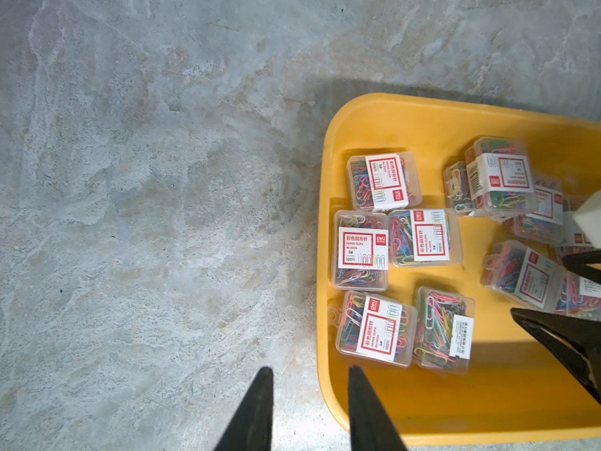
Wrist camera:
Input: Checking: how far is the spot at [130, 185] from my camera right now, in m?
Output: 0.247
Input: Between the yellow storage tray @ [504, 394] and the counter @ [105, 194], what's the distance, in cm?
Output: 40.5
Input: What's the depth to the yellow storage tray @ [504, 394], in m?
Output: 0.227
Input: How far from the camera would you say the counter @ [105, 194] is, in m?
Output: 0.244
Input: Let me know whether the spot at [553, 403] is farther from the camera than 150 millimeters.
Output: Yes.
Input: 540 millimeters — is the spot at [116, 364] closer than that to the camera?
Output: Yes.
